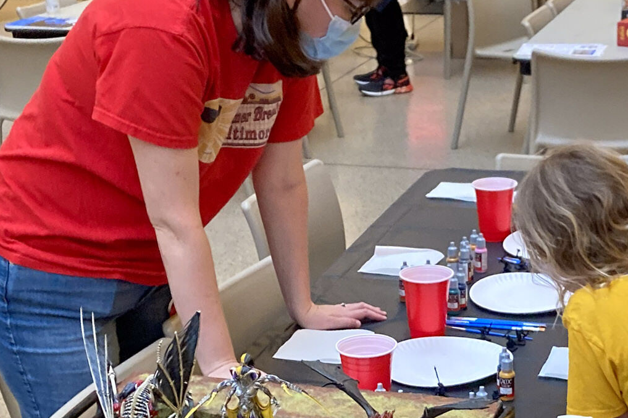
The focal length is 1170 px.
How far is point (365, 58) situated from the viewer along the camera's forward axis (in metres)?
7.92

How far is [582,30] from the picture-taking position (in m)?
4.81

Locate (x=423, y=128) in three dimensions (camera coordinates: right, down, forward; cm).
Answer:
(58, -43, 619)

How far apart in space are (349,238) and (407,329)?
252cm

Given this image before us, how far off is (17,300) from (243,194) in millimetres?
3593

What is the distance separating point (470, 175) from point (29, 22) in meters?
3.26

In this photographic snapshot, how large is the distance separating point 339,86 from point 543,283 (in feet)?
16.9

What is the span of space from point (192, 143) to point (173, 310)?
1.83ft

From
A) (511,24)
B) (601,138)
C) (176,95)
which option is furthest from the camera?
(511,24)

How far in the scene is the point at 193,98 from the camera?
1.63 meters

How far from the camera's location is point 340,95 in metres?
6.99

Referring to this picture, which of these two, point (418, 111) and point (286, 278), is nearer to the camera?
point (286, 278)

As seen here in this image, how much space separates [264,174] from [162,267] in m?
0.25

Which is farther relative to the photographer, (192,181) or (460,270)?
(460,270)

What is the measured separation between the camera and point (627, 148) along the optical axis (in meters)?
4.18

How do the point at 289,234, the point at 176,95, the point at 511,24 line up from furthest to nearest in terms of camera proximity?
1. the point at 511,24
2. the point at 289,234
3. the point at 176,95

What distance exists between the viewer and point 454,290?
7.08ft

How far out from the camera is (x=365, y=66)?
7.72m

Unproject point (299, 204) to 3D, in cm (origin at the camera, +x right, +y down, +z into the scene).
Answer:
(-3, -1, 208)

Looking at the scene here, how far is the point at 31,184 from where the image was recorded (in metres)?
1.85

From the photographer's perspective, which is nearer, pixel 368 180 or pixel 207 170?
pixel 207 170

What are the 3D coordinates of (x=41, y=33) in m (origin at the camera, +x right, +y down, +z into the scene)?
(-1.29, -0.83, 5.57)

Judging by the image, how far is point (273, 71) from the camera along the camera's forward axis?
6.00 feet
